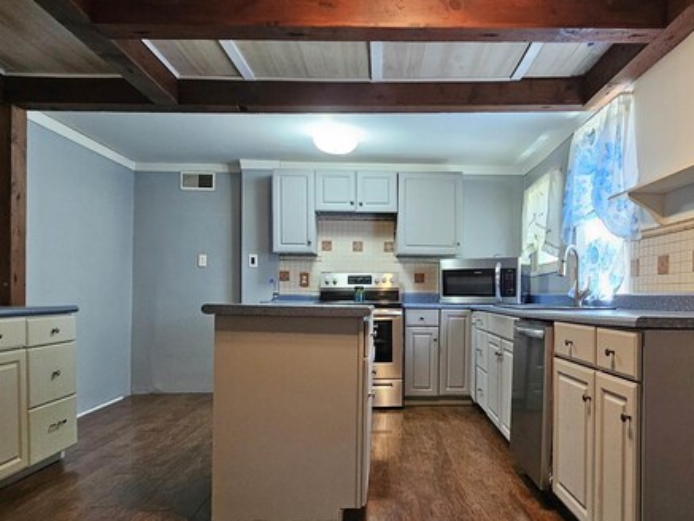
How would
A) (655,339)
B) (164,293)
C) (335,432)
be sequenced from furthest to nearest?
(164,293)
(335,432)
(655,339)

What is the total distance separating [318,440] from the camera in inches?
78.4

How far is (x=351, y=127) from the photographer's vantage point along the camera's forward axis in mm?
3866

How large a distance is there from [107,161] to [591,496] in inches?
181

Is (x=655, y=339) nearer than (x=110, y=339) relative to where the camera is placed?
Yes

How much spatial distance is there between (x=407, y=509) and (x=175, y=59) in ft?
8.55

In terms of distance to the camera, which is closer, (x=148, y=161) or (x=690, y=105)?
(x=690, y=105)

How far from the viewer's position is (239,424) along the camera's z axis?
203cm

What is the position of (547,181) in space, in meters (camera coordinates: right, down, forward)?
(1.63, -0.64, 3.95)

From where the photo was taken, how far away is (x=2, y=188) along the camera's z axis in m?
3.30

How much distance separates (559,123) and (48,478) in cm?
381

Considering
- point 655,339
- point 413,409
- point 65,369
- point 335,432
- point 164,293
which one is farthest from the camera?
point 164,293

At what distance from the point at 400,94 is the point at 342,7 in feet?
3.05

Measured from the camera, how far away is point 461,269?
14.8 feet

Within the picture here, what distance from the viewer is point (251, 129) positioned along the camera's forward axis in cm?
402

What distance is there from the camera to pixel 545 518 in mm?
1976

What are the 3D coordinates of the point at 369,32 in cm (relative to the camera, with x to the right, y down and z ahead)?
(11, -96, 221)

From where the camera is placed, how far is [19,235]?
3.34m

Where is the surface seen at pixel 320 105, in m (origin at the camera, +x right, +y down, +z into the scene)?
(-0.14, -0.92, 3.14)

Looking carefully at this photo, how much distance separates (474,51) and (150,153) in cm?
326

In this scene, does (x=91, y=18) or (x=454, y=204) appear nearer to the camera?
(x=91, y=18)

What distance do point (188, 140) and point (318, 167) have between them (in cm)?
112

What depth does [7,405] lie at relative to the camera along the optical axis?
8.45 ft
